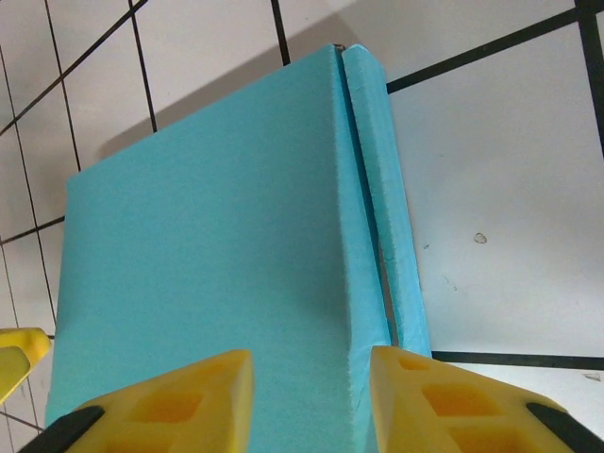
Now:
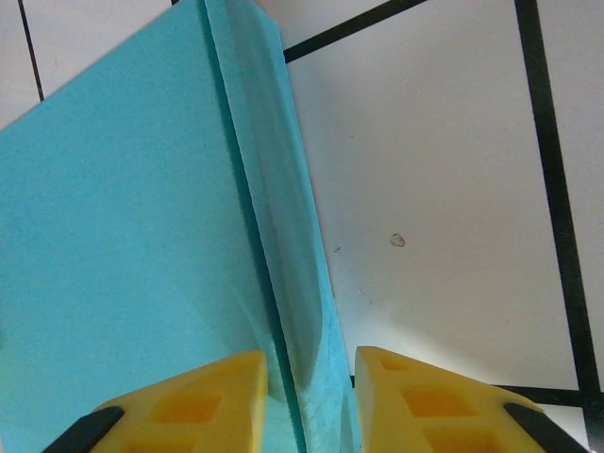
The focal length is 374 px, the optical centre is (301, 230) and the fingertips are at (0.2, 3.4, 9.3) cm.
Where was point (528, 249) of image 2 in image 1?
[597, 243]
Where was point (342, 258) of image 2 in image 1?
[430, 253]
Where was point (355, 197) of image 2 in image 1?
[443, 204]
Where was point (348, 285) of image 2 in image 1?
[436, 275]
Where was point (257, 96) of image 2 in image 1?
[378, 130]
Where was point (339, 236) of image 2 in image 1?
[428, 236]
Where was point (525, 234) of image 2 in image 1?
[594, 231]
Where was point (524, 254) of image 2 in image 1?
[593, 247]
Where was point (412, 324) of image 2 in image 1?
[493, 307]
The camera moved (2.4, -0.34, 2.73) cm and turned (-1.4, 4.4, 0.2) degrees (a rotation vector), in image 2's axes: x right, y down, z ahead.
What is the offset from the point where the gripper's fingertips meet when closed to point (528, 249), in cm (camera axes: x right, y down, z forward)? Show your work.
Match in image 1: (597, 243)
Lens distortion: small
Corrected for the turn = (597, 243) rotated by (1.4, -4.4, -0.2) degrees = (553, 232)
Disparity in x = 553 − 528 = 25 px
Pixels from centre = 553 − 301 = 252 px
Depth = (focal length × move right − pixels from centre × move ahead) ÷ disparity = (374 × 2.4 − 252 × 2.73) ÷ 25 = (897.6 − 687.96) ÷ 25 = 209.64 ÷ 25 = 8.4 cm
Right of the camera = (x − centre x) × depth ÷ focal length = (528 − 301) × 8.4 ÷ 374 = 5.1 cm
Down from the camera = (y − centre y) × depth ÷ focal length = (249 − 230) × 8.4 ÷ 374 = 0.4 cm
From the fingertips = (right, down, depth) − fingertips = (5.1, 0.4, 8.4) − (0.2, 3.4, 9.3) = (4.9, -3.0, -0.9) cm
Between the fingers? no
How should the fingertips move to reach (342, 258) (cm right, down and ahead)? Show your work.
Match in image 1: (430, 253)
Lens distortion: small
Corrected for the turn = (430, 253) rotated by (1.4, -4.4, -0.2) degrees = (399, 243)
Disparity in x = 399 − 342 = 57 px
Pixels from centre = 399 − 301 = 98 px
Depth = (focal length × move right − pixels from centre × move ahead) ÷ disparity = (374 × 2.4 − 98 × 2.73) ÷ 57 = (897.6 − 267.54) ÷ 57 = 630.06 ÷ 57 = 11.1 cm
Right of the camera = (x − centre x) × depth ÷ focal length = (342 − 301) × 11.1 ÷ 374 = 1.2 cm
Down from the camera = (y − centre y) × depth ÷ focal length = (258 − 230) × 11.1 ÷ 374 = 0.8 cm
From the fingertips = (right, down, depth) − fingertips = (1.2, 0.8, 11.1) − (0.2, 3.4, 9.3) = (1.0, -2.6, 1.8) cm
Between the fingers? no
